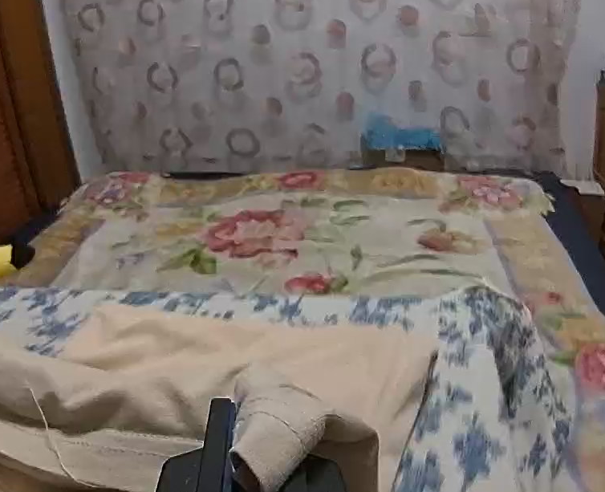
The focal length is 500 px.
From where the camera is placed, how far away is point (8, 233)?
4.113 ft

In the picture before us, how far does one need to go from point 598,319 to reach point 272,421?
0.86m

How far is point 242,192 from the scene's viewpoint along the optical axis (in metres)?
1.42

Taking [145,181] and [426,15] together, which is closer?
[145,181]

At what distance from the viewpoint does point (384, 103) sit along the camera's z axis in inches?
77.73

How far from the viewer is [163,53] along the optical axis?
202.5cm

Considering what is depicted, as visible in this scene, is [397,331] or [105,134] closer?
[397,331]

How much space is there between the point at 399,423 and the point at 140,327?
0.660 feet

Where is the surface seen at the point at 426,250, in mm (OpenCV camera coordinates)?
(265, 6, 1038)

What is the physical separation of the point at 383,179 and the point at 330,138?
2.483ft

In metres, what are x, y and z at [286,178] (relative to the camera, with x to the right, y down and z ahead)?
(-0.047, -0.199, 1.455)

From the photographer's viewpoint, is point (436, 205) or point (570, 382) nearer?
point (570, 382)

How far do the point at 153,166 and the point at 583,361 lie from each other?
2051 millimetres

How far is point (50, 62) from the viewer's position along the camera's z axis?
2044 millimetres

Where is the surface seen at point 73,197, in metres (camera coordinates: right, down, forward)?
(-0.723, -0.166, 1.454)

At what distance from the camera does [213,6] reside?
1906mm

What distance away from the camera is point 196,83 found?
2.07 m

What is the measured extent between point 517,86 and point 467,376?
183.4 centimetres

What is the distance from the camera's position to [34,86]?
1902mm

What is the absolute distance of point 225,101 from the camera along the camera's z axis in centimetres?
208.7

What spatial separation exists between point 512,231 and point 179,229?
822 mm

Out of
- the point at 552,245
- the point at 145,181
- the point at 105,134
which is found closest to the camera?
the point at 552,245

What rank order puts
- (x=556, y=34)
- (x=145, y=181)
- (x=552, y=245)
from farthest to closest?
(x=556, y=34)
(x=145, y=181)
(x=552, y=245)
